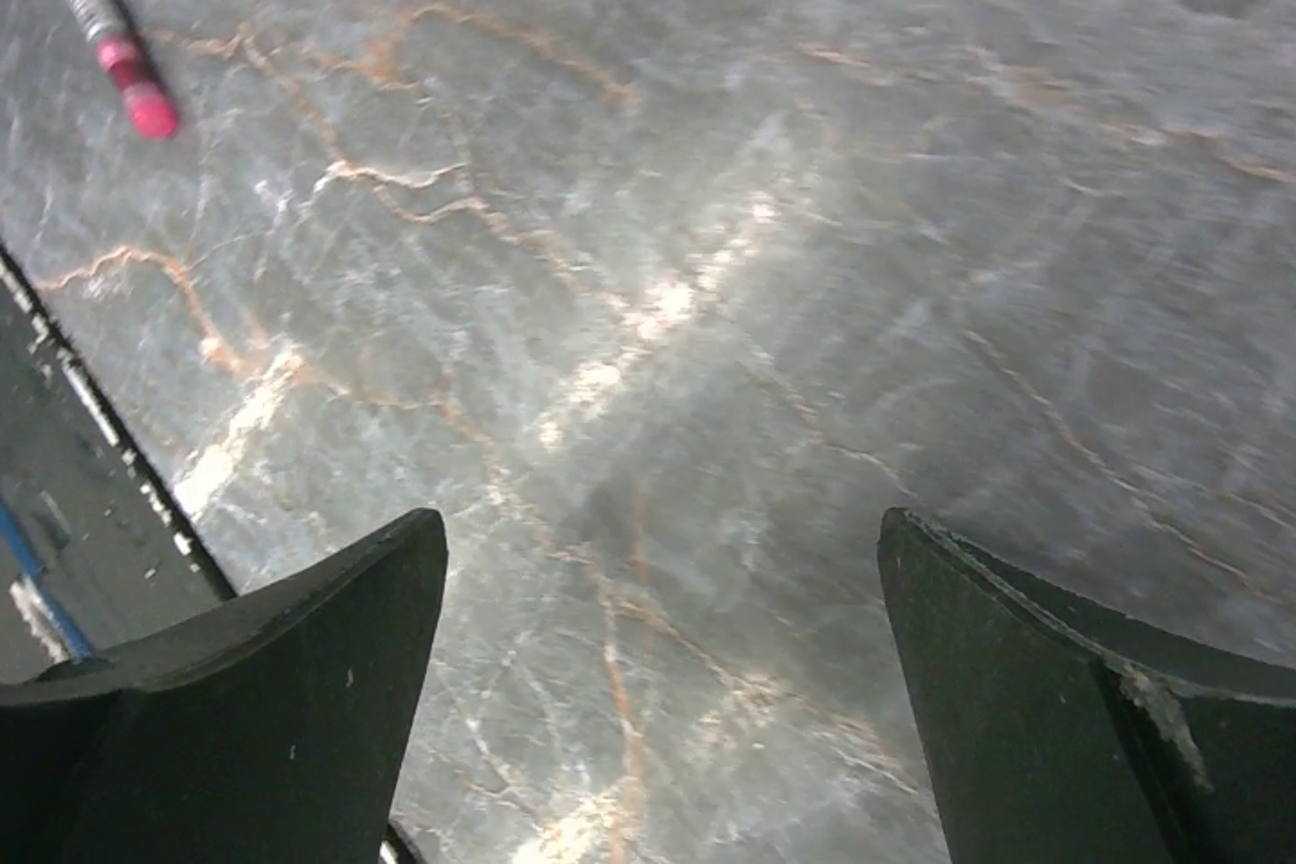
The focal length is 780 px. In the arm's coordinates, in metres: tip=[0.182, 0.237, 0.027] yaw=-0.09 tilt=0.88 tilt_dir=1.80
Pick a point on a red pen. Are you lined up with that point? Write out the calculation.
Red pen: pixel (114, 44)
Where the gripper would land, going straight down: (695, 506)
Offset right in the image ≈ -0.165 m
Offset up in the image ≈ 0.119 m
Image right, in the arm's axes = (cos(yaw), sin(yaw)) = (cos(-0.09), sin(-0.09)) = (0.996, -0.090)
Image up, in the arm's axes = (-sin(yaw), cos(yaw)) = (0.090, 0.996)
Move = offset right · image right + offset up · image up = -0.165 · (0.996, -0.090) + 0.119 · (0.090, 0.996) = (-0.154, 0.133) m
Goal = tip + move = (0.182, 0.237) + (-0.154, 0.133) = (0.028, 0.370) m
Length of the move = √((-0.154)² + 0.133²) = 0.203 m
Lined up (within 0.02 m)? 0.203 ≥ 0.02, so no
